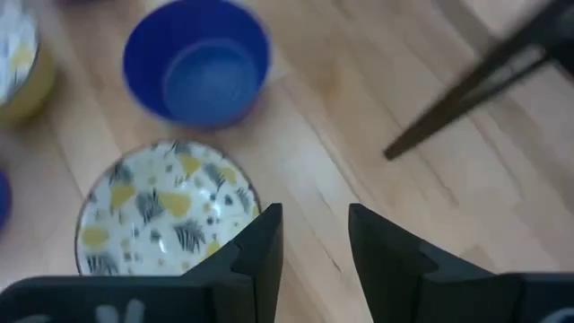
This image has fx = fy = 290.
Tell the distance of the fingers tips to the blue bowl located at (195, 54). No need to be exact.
23 cm.
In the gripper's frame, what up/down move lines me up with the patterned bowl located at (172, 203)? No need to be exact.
6 cm down.
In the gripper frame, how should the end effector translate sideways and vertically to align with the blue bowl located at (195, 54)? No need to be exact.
10 cm left / 5 cm up.
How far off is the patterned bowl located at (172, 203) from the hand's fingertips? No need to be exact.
16 cm.
